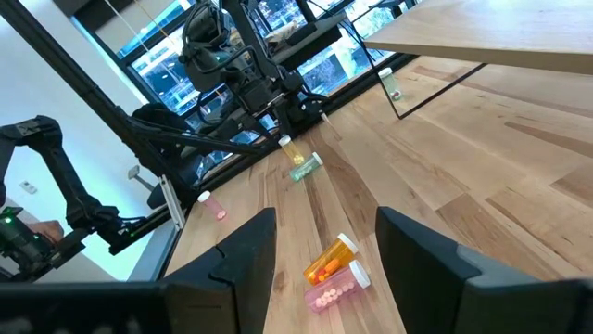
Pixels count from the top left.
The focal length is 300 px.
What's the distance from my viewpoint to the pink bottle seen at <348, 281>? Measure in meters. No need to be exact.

0.30 meters

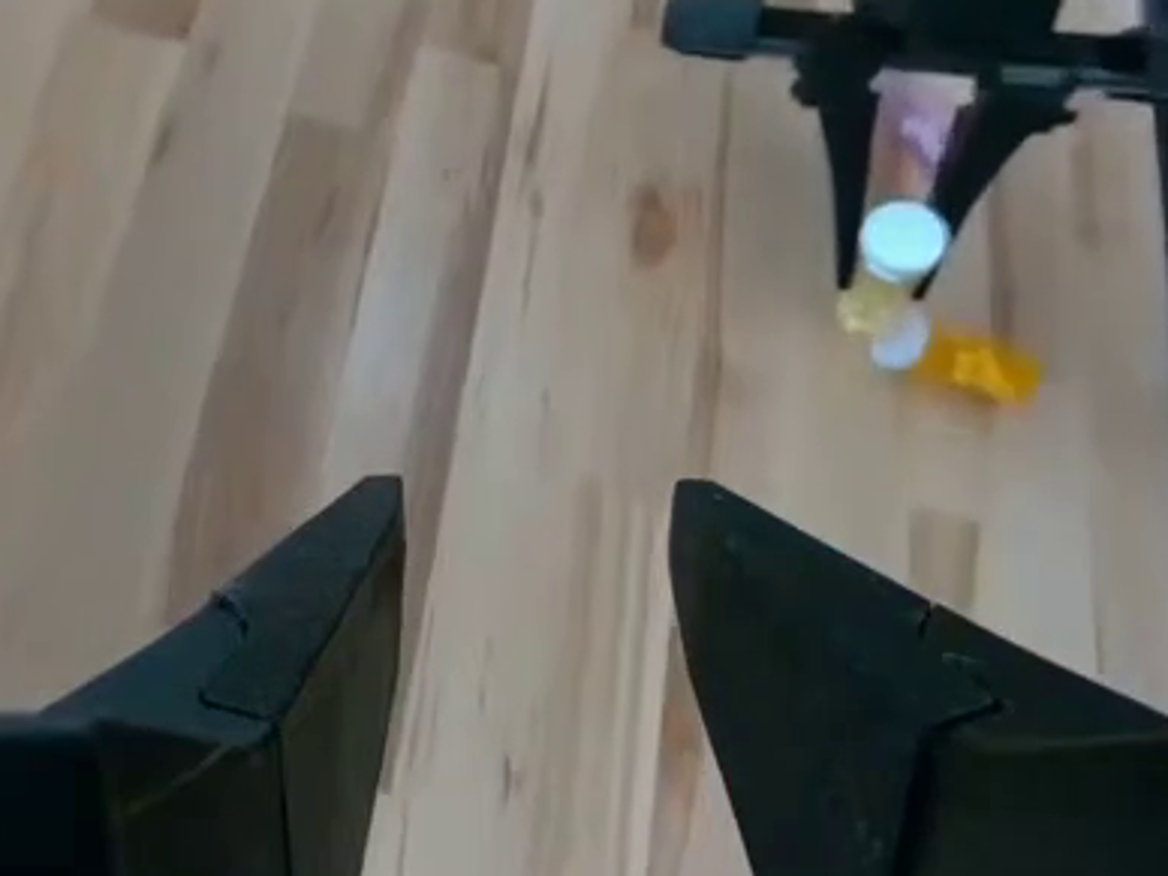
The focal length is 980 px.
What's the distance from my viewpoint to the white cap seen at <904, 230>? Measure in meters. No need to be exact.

0.35 meters

